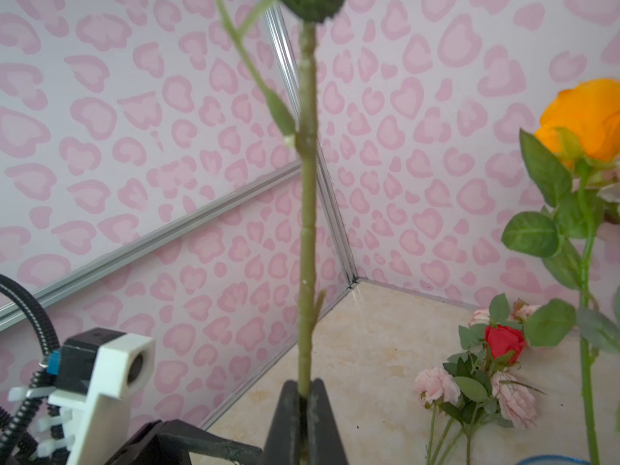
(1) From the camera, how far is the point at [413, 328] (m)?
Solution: 0.661 m
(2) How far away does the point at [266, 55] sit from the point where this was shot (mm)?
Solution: 730 mm
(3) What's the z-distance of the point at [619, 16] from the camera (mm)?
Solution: 367 mm
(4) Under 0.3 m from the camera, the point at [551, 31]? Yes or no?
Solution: No
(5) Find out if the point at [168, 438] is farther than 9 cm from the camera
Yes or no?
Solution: Yes
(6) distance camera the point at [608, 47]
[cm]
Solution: 38.2 cm
